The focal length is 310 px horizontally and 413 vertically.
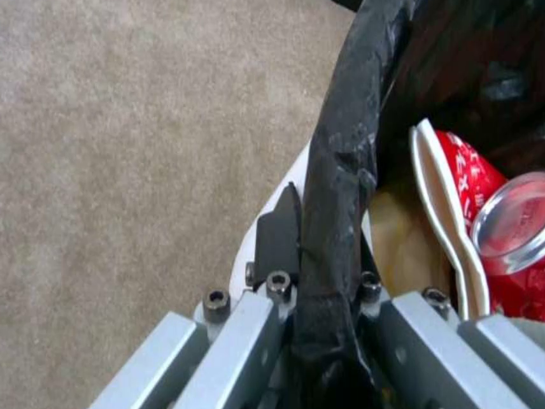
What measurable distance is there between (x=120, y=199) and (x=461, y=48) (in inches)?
17.12

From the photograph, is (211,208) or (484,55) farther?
(211,208)

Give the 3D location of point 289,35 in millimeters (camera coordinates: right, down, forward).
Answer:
(39, -292, 718)

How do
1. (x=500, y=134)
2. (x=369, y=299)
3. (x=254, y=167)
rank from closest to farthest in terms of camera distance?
(x=369, y=299) → (x=500, y=134) → (x=254, y=167)

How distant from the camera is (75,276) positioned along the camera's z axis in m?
0.397

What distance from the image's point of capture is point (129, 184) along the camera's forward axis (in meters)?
0.464

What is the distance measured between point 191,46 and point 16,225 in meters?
0.364

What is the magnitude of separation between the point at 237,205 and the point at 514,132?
389 millimetres

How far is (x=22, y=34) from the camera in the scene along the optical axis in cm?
48.1

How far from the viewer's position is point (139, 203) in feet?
1.507

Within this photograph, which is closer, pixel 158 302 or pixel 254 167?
pixel 158 302

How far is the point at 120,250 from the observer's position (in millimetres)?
428

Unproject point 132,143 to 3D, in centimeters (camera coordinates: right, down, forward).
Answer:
(-22.0, -7.1, 48.7)

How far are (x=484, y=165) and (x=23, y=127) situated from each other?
21.48 inches

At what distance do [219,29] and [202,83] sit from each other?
4.82 inches

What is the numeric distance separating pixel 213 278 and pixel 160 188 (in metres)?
0.133

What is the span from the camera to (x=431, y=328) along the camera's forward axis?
0.254 ft

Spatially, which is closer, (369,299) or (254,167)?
(369,299)

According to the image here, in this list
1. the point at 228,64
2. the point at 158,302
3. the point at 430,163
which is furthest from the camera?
the point at 228,64

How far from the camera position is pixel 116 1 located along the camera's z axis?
57.0cm

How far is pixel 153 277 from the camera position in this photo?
43.2 cm

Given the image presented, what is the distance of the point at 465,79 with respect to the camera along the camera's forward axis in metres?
0.185

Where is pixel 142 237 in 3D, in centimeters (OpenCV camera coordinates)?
(-18.7, 3.6, 44.5)
